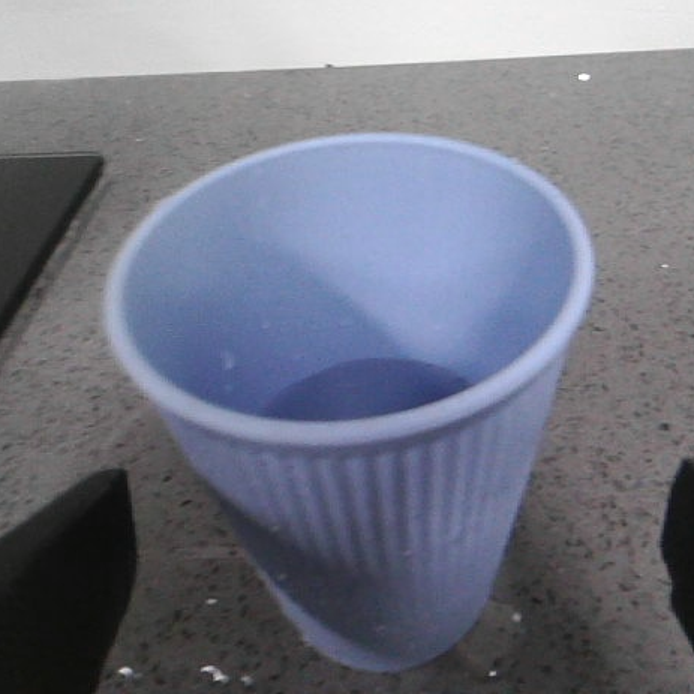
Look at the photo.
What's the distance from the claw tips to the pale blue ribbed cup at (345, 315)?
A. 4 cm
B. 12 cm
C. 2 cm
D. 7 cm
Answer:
D.
